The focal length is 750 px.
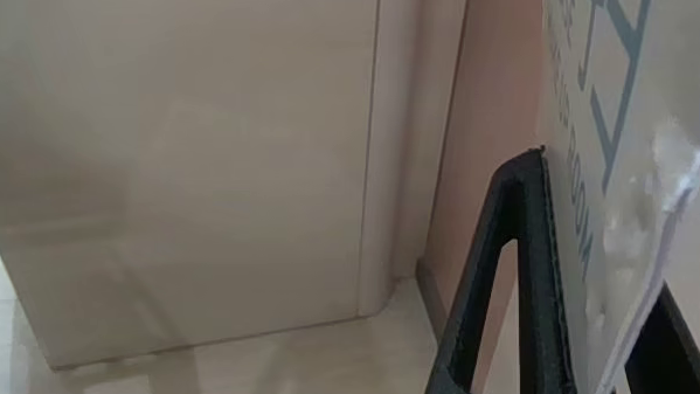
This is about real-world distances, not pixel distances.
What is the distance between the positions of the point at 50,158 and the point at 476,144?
0.431 metres

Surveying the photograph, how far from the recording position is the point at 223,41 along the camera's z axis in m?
0.747

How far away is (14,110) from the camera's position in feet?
2.431

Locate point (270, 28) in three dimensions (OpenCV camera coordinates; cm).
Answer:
(-7.4, -16.2, 75.0)

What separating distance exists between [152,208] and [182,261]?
3.50 inches

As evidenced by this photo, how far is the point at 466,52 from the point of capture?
82.3 cm

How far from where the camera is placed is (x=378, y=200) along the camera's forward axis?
37.24 inches

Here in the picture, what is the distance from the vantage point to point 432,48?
848 millimetres

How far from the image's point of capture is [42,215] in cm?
82.5

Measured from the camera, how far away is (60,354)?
970 mm

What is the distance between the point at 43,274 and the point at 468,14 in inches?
21.37

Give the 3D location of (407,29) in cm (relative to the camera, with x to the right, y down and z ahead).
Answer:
(6.2, -17.6, 79.6)

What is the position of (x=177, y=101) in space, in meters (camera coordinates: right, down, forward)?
(-0.167, -0.094, 0.778)

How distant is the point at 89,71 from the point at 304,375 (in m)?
0.454

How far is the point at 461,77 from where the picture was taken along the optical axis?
2.792 feet

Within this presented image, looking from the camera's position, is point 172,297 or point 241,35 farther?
point 172,297

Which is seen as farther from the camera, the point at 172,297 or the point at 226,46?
the point at 172,297

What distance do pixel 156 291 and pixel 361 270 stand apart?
258mm

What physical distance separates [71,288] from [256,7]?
401mm

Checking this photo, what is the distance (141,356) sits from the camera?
101.7cm
